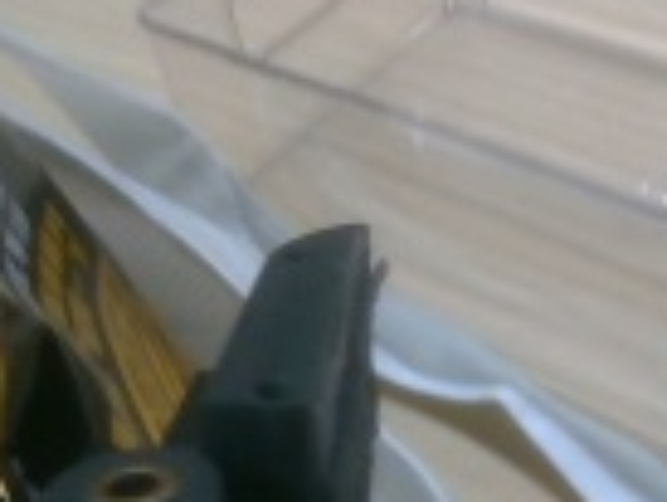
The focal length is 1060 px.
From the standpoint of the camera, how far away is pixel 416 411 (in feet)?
0.932

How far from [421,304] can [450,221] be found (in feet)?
0.117

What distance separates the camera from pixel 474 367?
289 millimetres

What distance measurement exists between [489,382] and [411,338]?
1.05 inches

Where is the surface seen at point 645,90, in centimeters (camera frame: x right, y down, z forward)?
(11.0, -5.7, 36.4)

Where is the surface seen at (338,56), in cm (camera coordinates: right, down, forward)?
(0.3, -7.4, 40.5)

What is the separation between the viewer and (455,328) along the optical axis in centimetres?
30.1

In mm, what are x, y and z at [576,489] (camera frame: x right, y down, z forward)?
(60, 59, 257)

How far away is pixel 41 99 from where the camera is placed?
1.364 ft

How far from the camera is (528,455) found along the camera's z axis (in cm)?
27.0

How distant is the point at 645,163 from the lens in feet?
1.114

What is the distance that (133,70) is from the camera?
1.396 ft

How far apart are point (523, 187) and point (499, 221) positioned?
0.017m

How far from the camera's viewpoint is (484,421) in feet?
0.912

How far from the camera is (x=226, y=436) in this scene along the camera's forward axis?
2.86 inches
